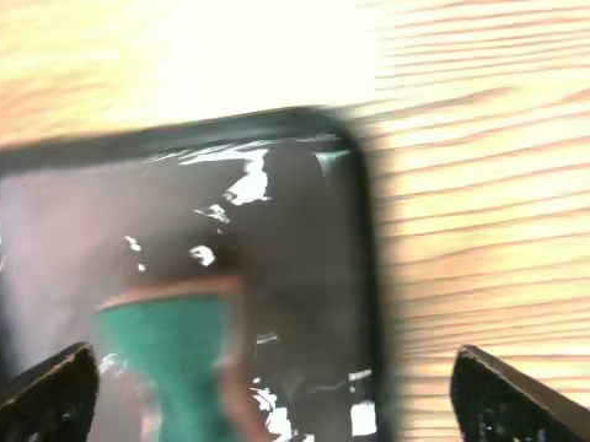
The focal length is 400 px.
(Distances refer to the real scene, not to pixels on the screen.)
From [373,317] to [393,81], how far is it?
0.105 metres

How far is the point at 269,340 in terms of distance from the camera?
0.188m

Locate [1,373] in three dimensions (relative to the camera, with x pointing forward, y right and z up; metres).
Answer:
(0.185, -0.143, -0.075)

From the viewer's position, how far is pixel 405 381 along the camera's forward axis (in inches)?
7.62

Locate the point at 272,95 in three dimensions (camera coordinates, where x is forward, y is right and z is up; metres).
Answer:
(0.172, -0.010, 0.054)

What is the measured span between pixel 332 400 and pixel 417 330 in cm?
5.3

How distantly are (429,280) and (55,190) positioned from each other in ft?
0.576

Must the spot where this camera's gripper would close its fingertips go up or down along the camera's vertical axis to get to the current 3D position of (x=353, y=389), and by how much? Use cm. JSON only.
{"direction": "down", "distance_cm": 4.6}

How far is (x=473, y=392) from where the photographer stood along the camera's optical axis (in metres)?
0.088

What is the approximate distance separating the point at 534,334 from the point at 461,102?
0.112 metres

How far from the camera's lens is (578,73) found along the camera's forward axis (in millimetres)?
170

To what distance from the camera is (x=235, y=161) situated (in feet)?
0.569

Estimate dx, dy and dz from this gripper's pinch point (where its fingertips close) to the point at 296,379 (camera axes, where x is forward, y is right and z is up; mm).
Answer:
(96, 6, -42)

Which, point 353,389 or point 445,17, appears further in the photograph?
point 353,389

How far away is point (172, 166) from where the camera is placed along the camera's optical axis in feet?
0.570

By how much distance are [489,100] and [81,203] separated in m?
0.185

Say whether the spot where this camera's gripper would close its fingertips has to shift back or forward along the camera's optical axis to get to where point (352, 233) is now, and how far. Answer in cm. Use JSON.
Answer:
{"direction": "forward", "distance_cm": 8.5}

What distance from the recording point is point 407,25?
16.7 cm

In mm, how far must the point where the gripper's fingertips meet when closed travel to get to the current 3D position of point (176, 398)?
91

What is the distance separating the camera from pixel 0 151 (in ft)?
0.574

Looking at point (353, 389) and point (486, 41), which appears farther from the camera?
point (353, 389)

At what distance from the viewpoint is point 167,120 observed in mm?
173

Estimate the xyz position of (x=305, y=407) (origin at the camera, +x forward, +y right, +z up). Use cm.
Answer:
(19.3, 0.5, -9.0)

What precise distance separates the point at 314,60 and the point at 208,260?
9.9 centimetres
